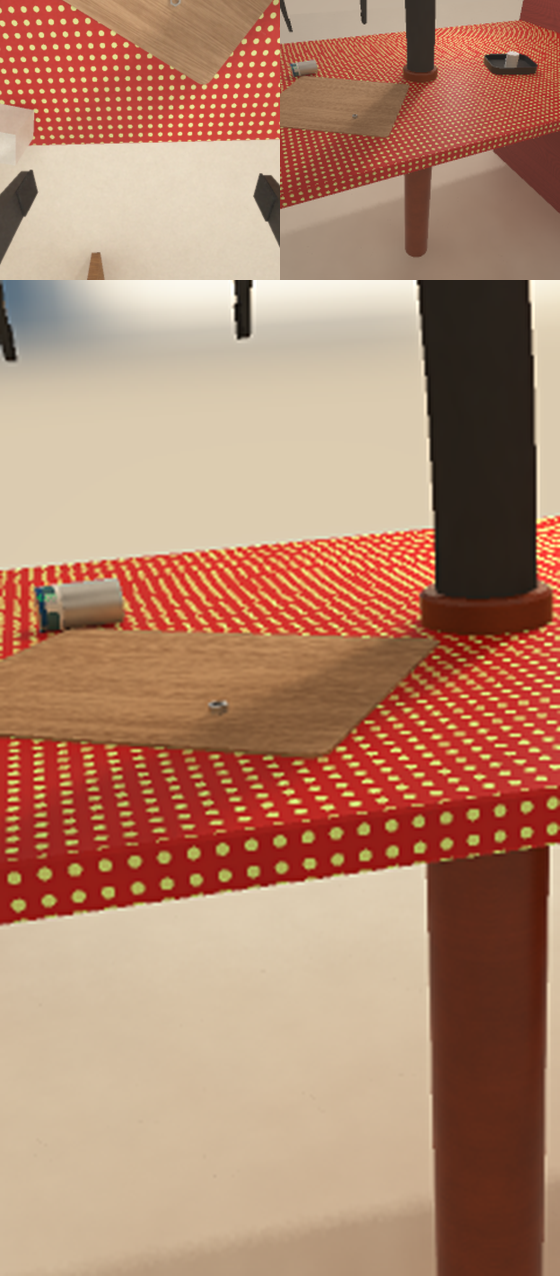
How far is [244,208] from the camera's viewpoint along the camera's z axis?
1434 millimetres

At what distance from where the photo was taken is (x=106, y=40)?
269mm

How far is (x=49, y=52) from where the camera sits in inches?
10.85

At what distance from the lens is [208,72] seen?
0.28 m

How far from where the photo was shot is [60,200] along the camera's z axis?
139.8cm

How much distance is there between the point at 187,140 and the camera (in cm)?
33.6

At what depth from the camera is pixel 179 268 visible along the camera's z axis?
5.632ft

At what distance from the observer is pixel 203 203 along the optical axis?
55.58 inches

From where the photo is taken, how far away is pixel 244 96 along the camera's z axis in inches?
11.94
